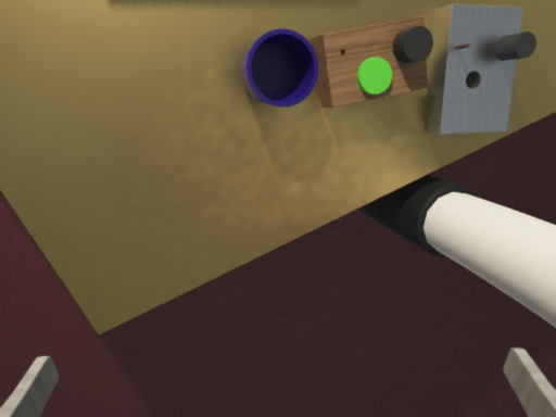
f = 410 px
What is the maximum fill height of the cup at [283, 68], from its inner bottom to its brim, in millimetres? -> ~46 mm
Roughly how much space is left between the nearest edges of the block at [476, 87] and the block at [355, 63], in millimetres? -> ~20 mm
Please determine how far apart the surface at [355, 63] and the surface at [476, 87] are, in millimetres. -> ~142 mm
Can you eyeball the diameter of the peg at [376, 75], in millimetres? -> ~34 mm
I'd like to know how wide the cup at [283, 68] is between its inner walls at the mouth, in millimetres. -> ~57 mm
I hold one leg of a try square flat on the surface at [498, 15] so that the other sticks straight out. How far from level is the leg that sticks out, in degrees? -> ~90°
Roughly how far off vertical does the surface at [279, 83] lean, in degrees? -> ~90°
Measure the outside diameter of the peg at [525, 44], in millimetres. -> ~25 mm
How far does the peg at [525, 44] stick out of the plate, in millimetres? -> ~28 mm
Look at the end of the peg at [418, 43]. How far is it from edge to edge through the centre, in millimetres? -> ~31 mm
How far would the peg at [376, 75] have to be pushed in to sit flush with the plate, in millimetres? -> ~6 mm
